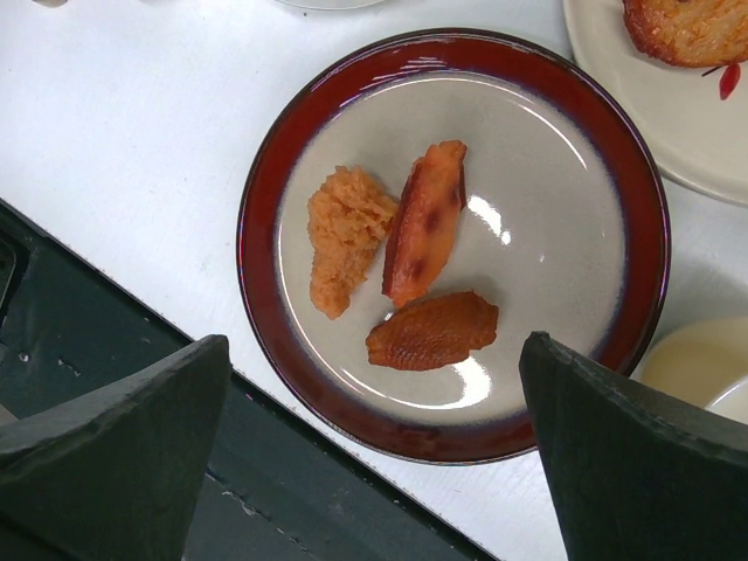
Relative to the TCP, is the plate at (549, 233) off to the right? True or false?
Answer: true
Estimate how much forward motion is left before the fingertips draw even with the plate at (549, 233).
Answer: approx. 85 mm
